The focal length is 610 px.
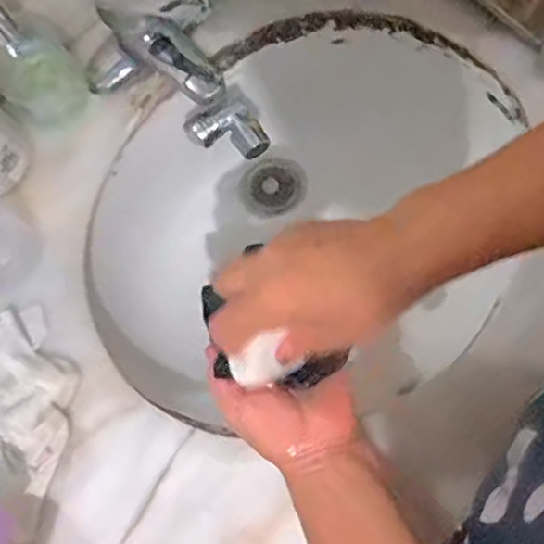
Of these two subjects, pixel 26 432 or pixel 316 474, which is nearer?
pixel 316 474

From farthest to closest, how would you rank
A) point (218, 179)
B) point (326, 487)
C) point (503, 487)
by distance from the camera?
point (218, 179)
point (326, 487)
point (503, 487)

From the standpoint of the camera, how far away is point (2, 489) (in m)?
0.468

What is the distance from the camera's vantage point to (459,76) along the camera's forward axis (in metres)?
0.584

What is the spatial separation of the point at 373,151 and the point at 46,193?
0.338 meters

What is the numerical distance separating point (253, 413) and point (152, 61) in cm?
30.6

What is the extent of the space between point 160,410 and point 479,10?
44.5cm

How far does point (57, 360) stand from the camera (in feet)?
1.628

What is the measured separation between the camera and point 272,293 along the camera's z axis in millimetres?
337

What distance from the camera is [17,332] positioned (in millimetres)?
505

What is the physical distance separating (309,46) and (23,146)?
0.951 feet

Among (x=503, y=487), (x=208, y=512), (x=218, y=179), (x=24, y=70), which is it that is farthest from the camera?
(x=218, y=179)

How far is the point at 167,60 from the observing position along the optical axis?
20.77 inches

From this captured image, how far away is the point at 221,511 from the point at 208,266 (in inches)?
11.20

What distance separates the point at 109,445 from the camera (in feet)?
1.621

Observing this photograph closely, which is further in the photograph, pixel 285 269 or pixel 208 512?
pixel 208 512

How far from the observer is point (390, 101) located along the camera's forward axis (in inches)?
24.82

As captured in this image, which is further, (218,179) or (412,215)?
(218,179)

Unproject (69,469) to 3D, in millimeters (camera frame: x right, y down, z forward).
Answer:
(-158, 155, 485)

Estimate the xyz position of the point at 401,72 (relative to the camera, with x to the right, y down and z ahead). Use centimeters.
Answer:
(13.1, -20.0, 60.8)

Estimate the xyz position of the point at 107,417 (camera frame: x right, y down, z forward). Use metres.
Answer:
(-0.133, 0.118, 0.498)

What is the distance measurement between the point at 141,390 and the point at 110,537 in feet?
0.382

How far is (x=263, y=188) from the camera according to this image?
0.699 m
